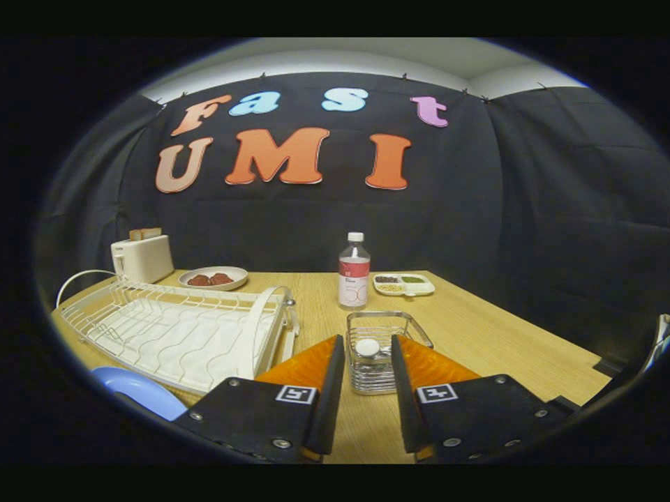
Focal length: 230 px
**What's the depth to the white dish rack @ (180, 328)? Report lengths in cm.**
31.3 cm

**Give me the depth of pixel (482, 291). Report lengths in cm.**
80.2 cm

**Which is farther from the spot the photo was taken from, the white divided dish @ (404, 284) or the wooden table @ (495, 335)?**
the white divided dish

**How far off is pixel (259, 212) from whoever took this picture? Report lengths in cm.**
72.7 cm

